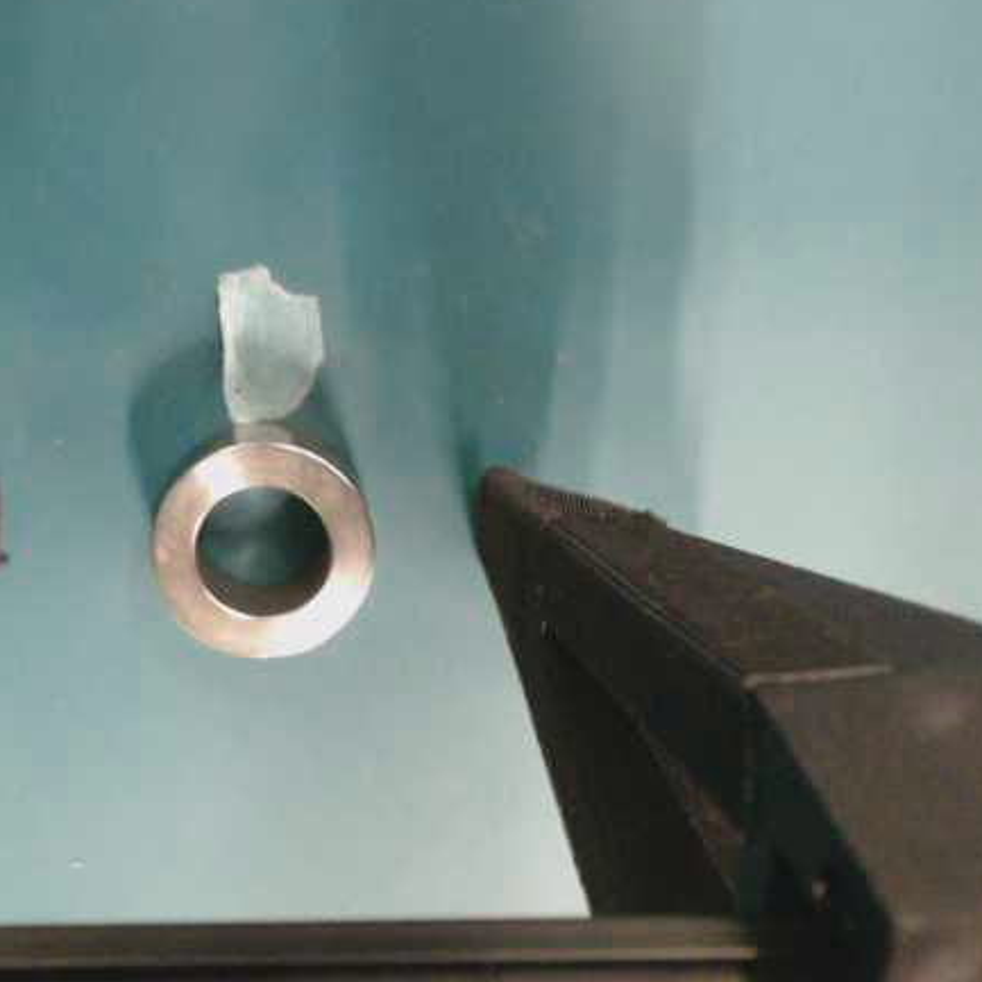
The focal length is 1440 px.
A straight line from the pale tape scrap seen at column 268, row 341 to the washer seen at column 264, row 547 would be 23 millimetres long.
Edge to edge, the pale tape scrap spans 11 millimetres.
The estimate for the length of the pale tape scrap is 16 millimetres.
